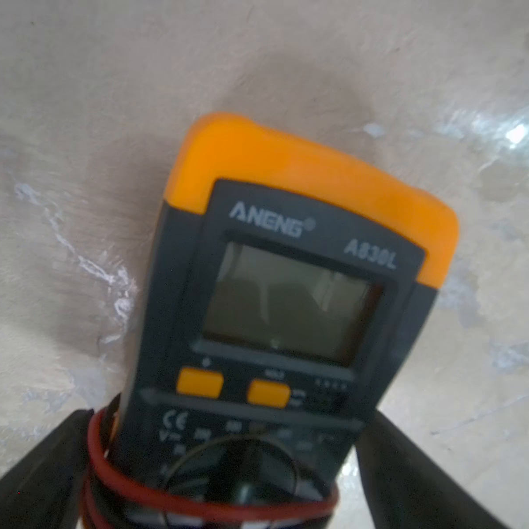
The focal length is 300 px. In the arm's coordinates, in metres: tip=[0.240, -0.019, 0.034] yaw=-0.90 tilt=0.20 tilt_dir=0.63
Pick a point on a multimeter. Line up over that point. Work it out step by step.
Multimeter: at (302, 252)
Going straight down, the gripper lands at: (228, 423)
Offset right in the picture ≈ 0.015 m
Offset up in the picture ≈ 0.059 m
Picture right, in the arm's axes = (cos(yaw), sin(yaw)) = (cos(-0.90), sin(-0.90)) = (0.622, -0.783)
Picture up, in the arm's axes = (-sin(yaw), cos(yaw)) = (0.783, 0.622)
Move = offset right × picture right + offset up × picture up = 0.015 × (0.622, -0.783) + 0.059 × (0.783, 0.622) = (0.056, 0.025) m
Goal = tip + move = (0.240, -0.019) + (0.056, 0.025) = (0.296, 0.006) m
Length of the move = √(0.056² + 0.025²) = 0.061 m
Already lined up (within 0.02 m)? 0.061 ≥ 0.02, so no
